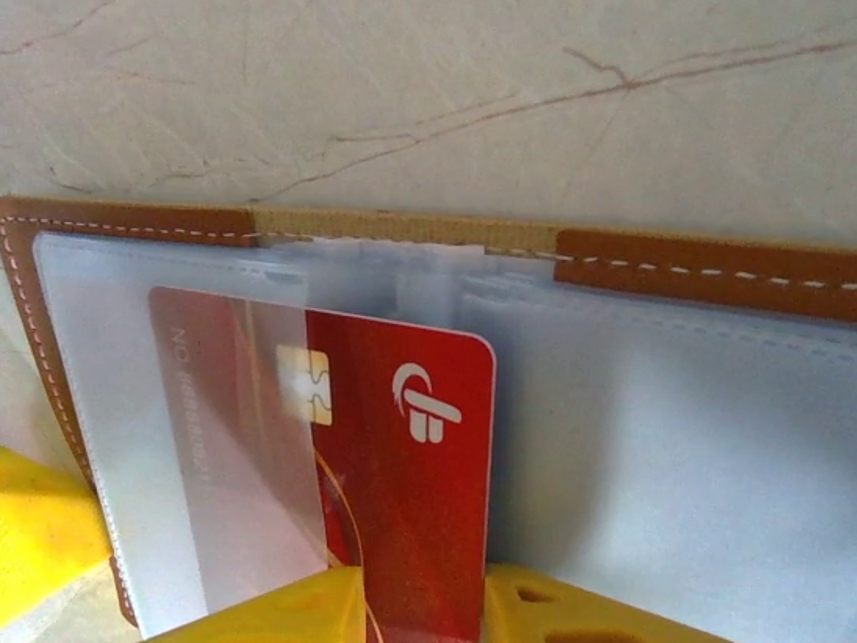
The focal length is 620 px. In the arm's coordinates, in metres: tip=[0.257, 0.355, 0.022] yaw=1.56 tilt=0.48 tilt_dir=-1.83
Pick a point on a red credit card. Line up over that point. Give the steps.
Red credit card: at (402, 460)
Where the gripper would land: (418, 599)
Gap right in the image ≈ 0.001 m
Gap up in the image ≈ 0.026 m
Image right, in the arm's axes = (cos(yaw), sin(yaw)) = (cos(1.56), sin(1.56)) = (0.011, 1.000)
Image up, in the arm's axes = (-sin(yaw), cos(yaw)) = (-1.000, 0.011)
Move = gap right × image right + gap up × image up = 0.001 × (0.011, 1.000) + 0.026 × (-1.000, 0.011) = (-0.026, 0.001) m
Target = tip + move = (0.257, 0.355) + (-0.026, 0.001) = (0.231, 0.356) m
Length of the move = √((-0.026)² + 0.001²) = 0.026 m
Lined up before moving (within 0.02 m)? 0.026 ≥ 0.02, so no
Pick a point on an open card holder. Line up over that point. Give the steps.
Open card holder: at (729, 260)
Where the gripper would land: (418, 599)
Gap right in the image ≈ 0.035 m
Gap up in the image ≈ 0.053 m
Image right, in the arm's axes = (cos(yaw), sin(yaw)) = (cos(1.56), sin(1.56)) = (0.011, 1.000)
Image up, in the arm's axes = (-sin(yaw), cos(yaw)) = (-1.000, 0.011)
Move = gap right × image right + gap up × image up = 0.035 × (0.011, 1.000) + 0.053 × (-1.000, 0.011) = (-0.053, 0.036) m
Target = tip + move = (0.257, 0.355) + (-0.053, 0.036) = (0.204, 0.391) m
Length of the move = √((-0.053)² + 0.036²) = 0.064 m
Lined up before moving (within 0.02 m)? 0.064 ≥ 0.02, so no
